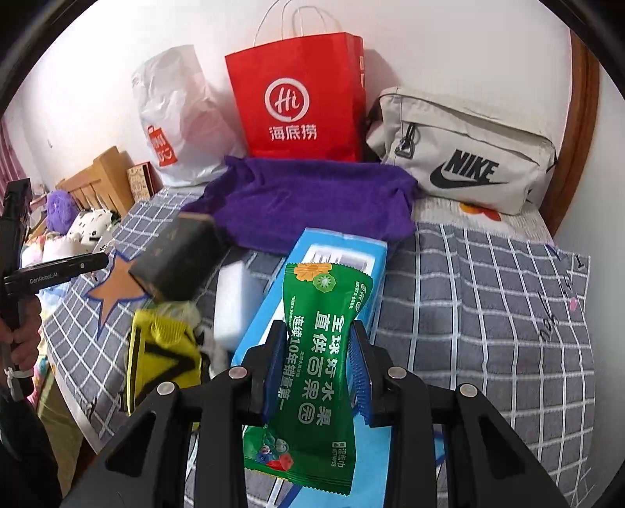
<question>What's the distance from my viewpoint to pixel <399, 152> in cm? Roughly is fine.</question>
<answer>About 35 cm</answer>
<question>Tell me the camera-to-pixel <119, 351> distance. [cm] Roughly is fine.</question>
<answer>About 22 cm</answer>
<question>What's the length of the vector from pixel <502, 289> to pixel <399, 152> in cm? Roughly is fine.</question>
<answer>About 27 cm</answer>
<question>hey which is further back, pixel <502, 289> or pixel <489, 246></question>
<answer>Pixel <489, 246></answer>
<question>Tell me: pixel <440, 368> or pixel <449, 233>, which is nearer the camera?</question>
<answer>Pixel <440, 368></answer>
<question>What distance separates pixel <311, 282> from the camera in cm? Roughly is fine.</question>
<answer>About 13 cm</answer>
